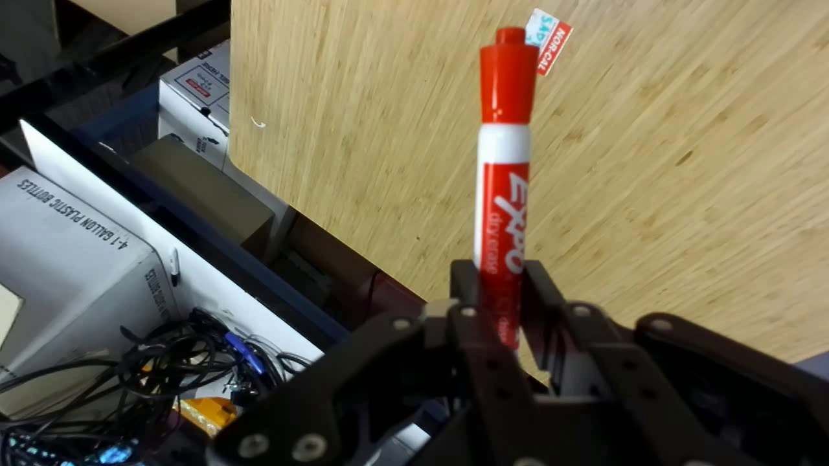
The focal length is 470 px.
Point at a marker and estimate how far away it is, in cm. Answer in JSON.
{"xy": [508, 57], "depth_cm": 13.6}
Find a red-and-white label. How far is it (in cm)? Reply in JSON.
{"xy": [505, 175], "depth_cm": 14.5}
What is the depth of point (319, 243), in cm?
117.7
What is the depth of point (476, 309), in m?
0.129
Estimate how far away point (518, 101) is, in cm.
14.0
